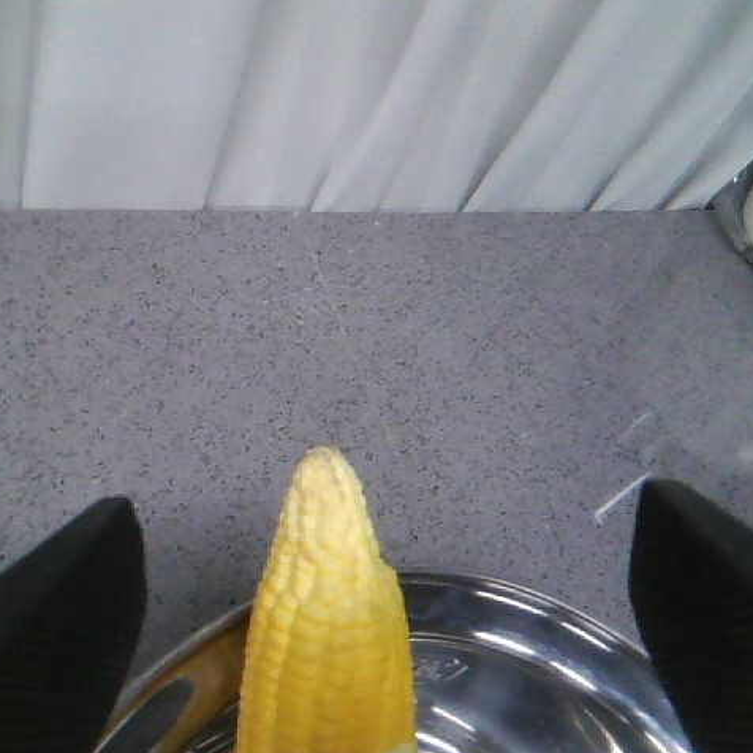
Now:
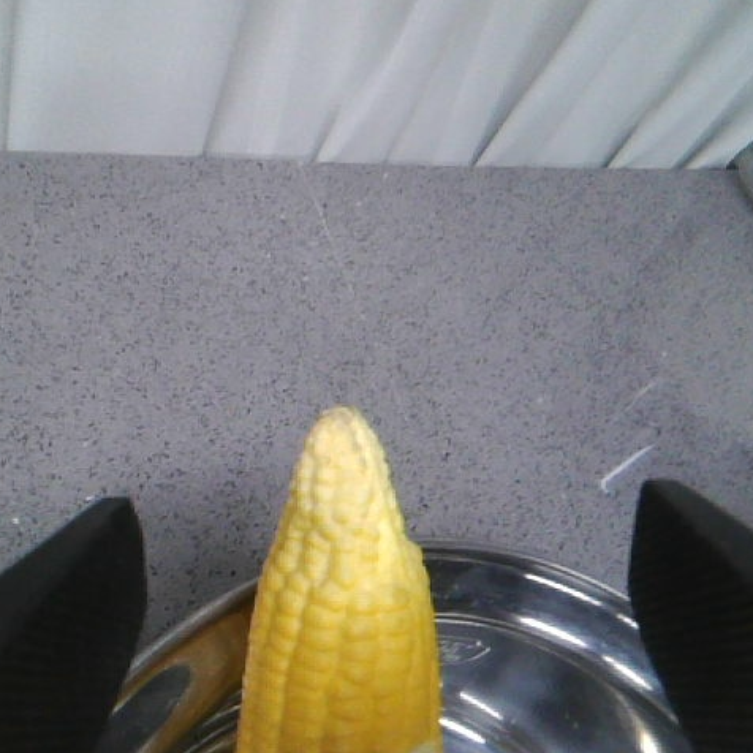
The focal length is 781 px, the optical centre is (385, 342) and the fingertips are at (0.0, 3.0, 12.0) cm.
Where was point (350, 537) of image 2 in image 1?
[332, 560]
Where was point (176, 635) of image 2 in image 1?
[179, 652]
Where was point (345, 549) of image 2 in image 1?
[328, 571]
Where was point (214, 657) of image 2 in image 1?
[214, 671]
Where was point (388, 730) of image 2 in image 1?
[366, 730]
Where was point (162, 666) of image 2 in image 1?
[167, 680]
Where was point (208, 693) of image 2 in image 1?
[208, 704]
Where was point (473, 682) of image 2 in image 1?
[448, 698]
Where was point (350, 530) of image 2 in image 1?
[332, 554]
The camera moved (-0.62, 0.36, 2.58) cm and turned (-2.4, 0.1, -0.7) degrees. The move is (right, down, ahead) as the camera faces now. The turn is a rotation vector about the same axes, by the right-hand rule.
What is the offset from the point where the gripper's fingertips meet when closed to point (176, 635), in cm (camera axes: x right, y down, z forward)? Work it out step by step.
In image 1: (179, 652)
Lens distortion: small
Corrected for the turn = (179, 652) rotated by (2.4, -0.1, 0.7) degrees = (177, 612)
Shift in y = 612 − 635 = -23 px
Pixels from centre = 612 − 342 = 270 px
Depth = (focal length × move down − pixels from centre × move ahead) / shift = (781 × 0.36 − 270 × 2.58) / (-23) = (281.16 − 696.6) / (-23) = -415.44 / (-23) = 18.1 cm
Right of the camera = (x − centre x) × depth / focal length = (176 − 385) × 18.1 / 781 = -4.8 cm
Down from the camera = (y − centre y) × depth / focal length = (635 − 342) × 18.1 / 781 = 6.8 cm
Offset = (right, down, depth) − fingertips = (-4.8, 6.8, 18.1) − (0.0, 3.0, 12.0) = (-4.8, 3.8, 6.1) cm
Between the fingers? no
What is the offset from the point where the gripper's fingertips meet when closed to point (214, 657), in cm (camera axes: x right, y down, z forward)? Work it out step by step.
In image 1: (214, 671)
Lens distortion: small
Corrected for the turn = (214, 671) rotated by (2.4, -0.1, 0.7) degrees = (212, 631)
Shift in y = 631 − 657 = -26 px
Pixels from centre = 631 − 342 = 289 px
Depth = (focal length × move down − pixels from centre × move ahead) / shift = (781 × 0.36 − 289 × 2.58) / (-26) = (281.16 − 745.62) / (-26) = -464.46 / (-26) = 17.9 cm
Right of the camera = (x − centre x) × depth / focal length = (214 − 385) × 17.9 / 781 = -3.9 cm
Down from the camera = (y − centre y) × depth / focal length = (657 − 342) × 17.9 / 781 = 7.2 cm
Offset = (right, down, depth) − fingertips = (-3.9, 7.2, 17.9) − (0.0, 3.0, 12.0) = (-3.9, 4.2, 5.9) cm
Between the fingers? no
